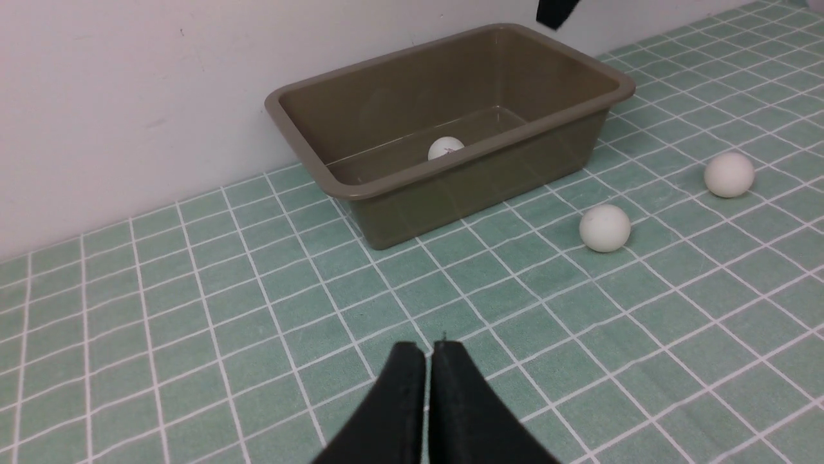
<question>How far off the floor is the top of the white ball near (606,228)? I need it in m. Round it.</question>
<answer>0.04</answer>
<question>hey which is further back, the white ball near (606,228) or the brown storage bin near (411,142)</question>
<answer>brown storage bin</answer>
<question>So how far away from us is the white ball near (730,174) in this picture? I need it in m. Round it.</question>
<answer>0.51</answer>
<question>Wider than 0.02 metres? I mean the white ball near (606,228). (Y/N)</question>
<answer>Y</answer>
